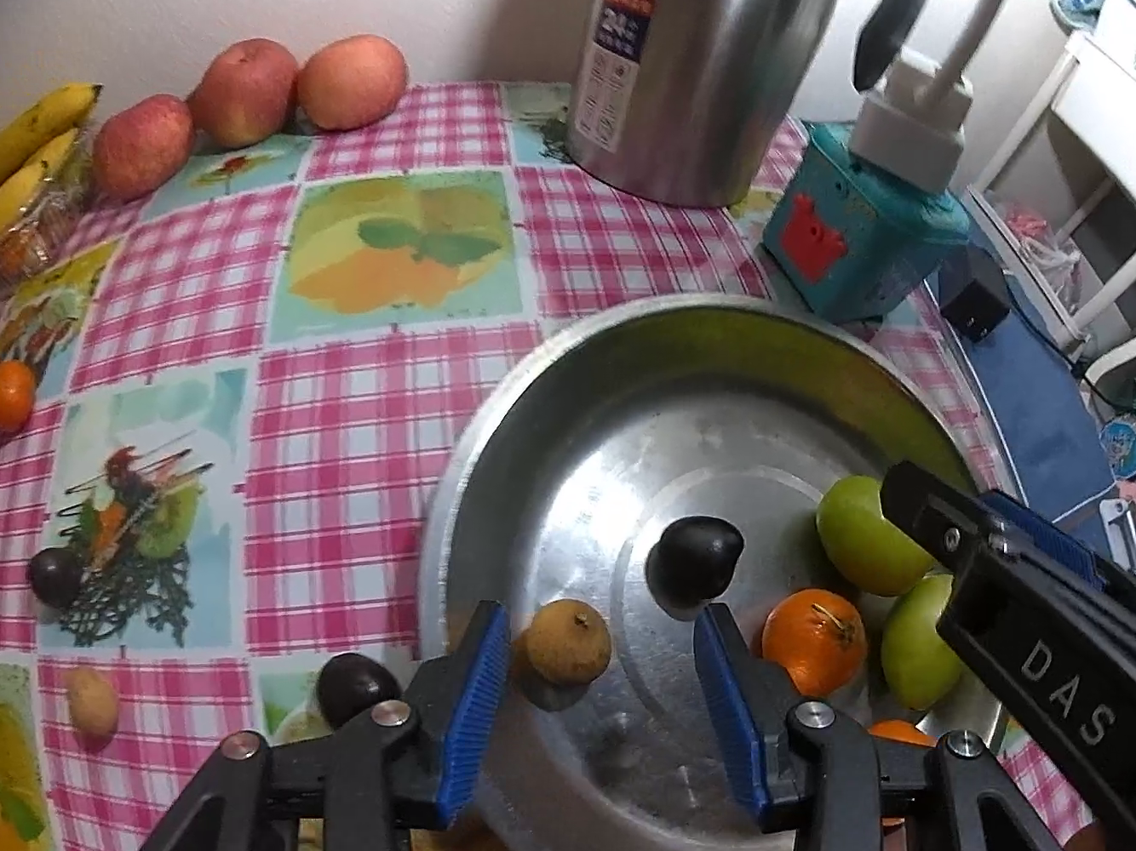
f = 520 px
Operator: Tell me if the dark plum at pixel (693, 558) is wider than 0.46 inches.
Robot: yep
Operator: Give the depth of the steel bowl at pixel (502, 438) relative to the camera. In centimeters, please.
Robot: roughly 15.9 centimeters
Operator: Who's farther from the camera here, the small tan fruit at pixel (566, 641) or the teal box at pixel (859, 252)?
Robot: the teal box
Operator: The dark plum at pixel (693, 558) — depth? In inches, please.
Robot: roughly 6.5 inches
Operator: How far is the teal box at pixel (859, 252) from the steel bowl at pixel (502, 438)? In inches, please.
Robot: roughly 7.3 inches
